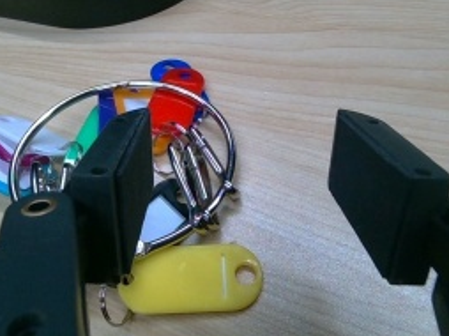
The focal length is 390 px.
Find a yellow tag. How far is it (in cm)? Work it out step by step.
Location: (195, 278)
Opposite edges: (133, 281), (262, 276)
Apparent size = sqrt((262 - 133)^2 + (281 - 276)^2) = 129 px
True size ≈ 4.2 cm
Depth = focal length * true size / apparent size = 390 * 4.2 / 129 = 12.7 cm
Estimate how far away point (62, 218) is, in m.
0.066
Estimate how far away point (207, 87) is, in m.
0.194
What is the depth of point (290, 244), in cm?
13.4
